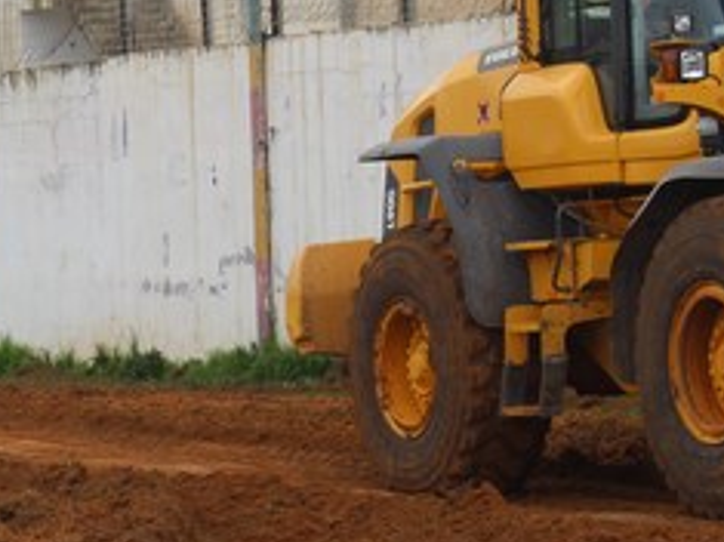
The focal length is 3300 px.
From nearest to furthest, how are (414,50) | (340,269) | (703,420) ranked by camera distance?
(703,420)
(340,269)
(414,50)

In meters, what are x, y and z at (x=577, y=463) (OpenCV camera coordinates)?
(1.05, 0.94, 16.17)

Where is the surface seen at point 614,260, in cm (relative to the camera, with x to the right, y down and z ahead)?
(107, -4, 1399)

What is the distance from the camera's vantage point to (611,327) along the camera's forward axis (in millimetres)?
14113

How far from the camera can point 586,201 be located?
14.4 metres

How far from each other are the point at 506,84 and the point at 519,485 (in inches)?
71.6

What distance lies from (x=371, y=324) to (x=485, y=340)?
964 millimetres

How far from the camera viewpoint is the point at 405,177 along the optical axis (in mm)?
15543

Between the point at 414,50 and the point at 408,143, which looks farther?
the point at 414,50

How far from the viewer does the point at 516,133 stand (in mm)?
14420

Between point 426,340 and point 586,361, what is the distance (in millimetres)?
833

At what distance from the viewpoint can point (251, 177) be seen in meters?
22.0

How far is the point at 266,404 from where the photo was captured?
66.0ft

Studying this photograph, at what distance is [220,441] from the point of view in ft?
60.6

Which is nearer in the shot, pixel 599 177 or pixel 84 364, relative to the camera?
pixel 599 177

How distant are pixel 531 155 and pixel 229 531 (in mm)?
2106

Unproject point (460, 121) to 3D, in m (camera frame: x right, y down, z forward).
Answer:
(0.45, -0.68, 15.14)

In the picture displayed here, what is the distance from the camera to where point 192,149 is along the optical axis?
22.7m

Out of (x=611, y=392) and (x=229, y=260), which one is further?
(x=229, y=260)

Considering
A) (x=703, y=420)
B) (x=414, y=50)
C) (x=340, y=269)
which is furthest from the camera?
(x=414, y=50)

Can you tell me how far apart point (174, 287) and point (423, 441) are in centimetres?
818

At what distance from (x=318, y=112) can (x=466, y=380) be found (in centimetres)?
692

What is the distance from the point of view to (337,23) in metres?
21.6
